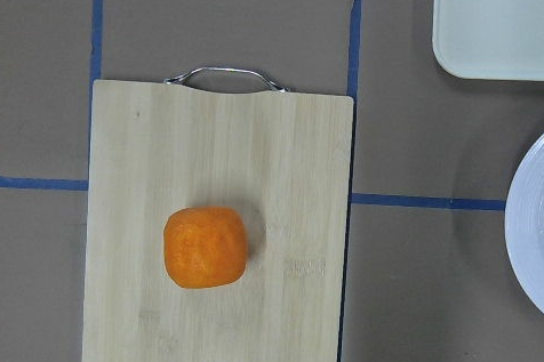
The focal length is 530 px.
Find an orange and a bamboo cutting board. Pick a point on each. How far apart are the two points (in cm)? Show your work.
Orange: at (206, 248), depth ≈ 44.7 cm
Bamboo cutting board: at (264, 154), depth ≈ 50.3 cm
Gap across the image ≈ 9.4 cm
Depth gap = 50.3 − 44.7 = 5.6 cm
Straight-line distance = √(gap across the image² + depth gap²) = √(9.4² + 5.6²) = 10.9 cm
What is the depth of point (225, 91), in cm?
50.1
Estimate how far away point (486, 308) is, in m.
0.519
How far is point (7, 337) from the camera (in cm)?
51.8
